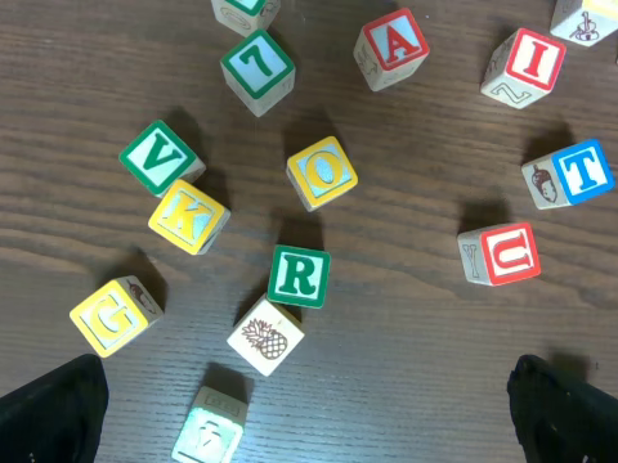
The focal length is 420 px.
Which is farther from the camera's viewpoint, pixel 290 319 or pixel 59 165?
pixel 59 165

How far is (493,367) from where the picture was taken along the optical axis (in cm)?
25.8

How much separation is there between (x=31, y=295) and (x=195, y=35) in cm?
18.2

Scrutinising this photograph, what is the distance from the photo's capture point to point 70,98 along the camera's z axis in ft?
0.81

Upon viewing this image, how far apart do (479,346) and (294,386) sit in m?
0.12

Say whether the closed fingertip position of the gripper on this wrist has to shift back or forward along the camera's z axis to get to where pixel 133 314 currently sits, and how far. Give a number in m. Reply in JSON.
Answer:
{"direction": "forward", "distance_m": 0.118}

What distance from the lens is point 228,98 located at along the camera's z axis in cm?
25.2

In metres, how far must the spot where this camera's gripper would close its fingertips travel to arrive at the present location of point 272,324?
0.12

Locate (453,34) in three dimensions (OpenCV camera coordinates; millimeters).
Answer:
(91, -125, 264)

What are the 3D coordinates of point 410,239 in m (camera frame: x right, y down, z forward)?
(0.062, 0.005, 0.257)

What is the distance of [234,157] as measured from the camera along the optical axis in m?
0.25

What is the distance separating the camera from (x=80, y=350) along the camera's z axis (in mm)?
240

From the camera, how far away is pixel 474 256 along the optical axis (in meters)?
0.24

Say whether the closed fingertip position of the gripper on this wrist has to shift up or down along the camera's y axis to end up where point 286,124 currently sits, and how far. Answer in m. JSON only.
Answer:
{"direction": "up", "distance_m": 0.099}

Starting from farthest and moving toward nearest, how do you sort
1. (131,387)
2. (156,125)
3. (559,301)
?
(559,301)
(131,387)
(156,125)

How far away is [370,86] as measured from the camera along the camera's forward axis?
0.841 ft

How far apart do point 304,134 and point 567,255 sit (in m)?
0.18

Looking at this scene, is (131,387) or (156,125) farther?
(131,387)

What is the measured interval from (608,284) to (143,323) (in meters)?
0.28

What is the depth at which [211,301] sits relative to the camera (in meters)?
0.25

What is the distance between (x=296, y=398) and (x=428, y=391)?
0.262 feet

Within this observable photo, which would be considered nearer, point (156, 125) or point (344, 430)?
point (156, 125)

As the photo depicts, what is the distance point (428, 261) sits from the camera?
10.12 inches

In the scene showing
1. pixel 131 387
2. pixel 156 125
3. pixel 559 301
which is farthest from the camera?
pixel 559 301

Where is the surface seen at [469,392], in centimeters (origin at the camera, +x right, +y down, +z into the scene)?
(9.8, 9.9, 25.6)

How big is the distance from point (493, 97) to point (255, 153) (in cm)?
15.3

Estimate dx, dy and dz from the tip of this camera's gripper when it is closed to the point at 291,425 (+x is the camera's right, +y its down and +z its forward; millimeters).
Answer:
(-8, 81, 152)
